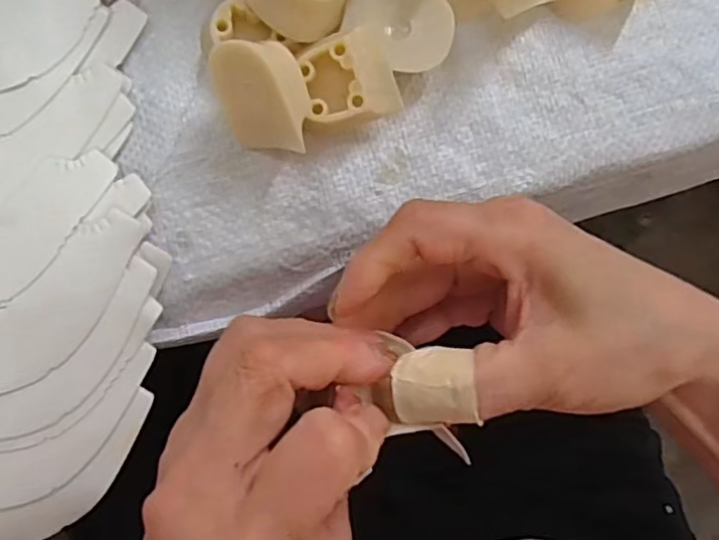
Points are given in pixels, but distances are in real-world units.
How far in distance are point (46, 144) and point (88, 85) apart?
30mm

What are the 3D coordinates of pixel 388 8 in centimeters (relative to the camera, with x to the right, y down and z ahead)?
(1.1, -11.2, 26.0)

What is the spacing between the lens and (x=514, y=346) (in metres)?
0.191

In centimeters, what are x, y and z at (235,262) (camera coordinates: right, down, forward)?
(-5.3, -0.4, 26.1)

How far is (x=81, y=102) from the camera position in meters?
0.248

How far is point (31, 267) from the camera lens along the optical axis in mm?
239

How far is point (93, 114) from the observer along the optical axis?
0.249 meters

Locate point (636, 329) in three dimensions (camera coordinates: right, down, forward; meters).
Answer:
(0.082, 0.017, 0.195)

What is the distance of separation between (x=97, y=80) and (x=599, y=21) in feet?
0.735

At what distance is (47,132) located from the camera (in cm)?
24.4

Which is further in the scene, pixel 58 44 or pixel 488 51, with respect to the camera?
pixel 488 51

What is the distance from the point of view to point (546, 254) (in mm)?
192

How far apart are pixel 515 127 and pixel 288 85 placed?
0.352 ft

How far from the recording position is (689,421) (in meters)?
0.231

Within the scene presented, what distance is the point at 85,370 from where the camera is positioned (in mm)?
246

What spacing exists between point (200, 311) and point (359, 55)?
12.5 centimetres

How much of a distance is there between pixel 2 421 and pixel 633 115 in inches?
11.64

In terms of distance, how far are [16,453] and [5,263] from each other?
0.245 ft

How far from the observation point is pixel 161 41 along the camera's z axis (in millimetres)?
260
